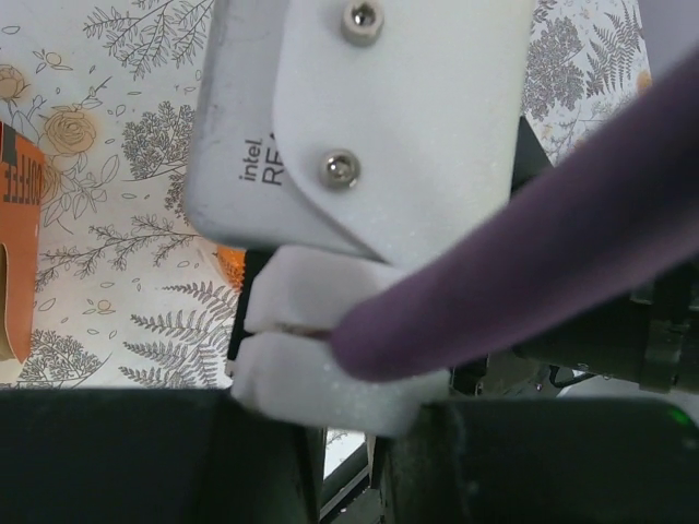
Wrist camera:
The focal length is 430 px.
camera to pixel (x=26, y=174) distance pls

That's 8.5 inches.

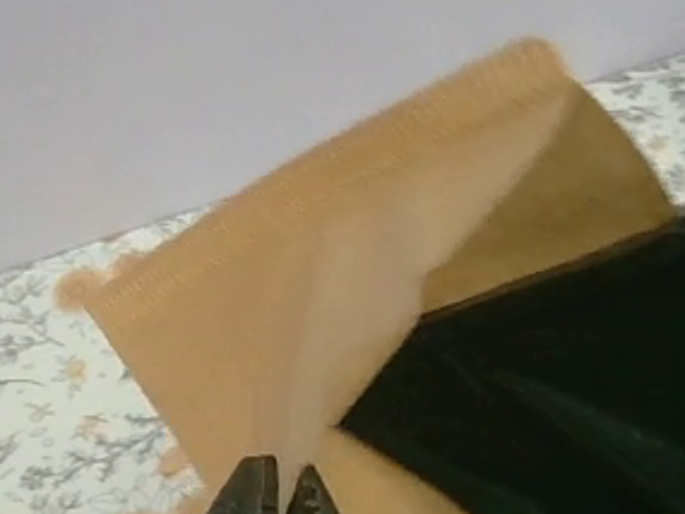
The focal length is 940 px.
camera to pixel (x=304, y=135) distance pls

That's 26.9 inches.

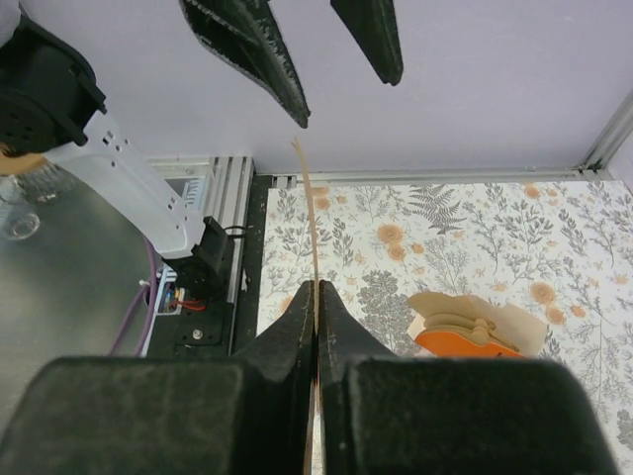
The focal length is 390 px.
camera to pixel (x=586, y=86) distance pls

That's 26.9 inches.

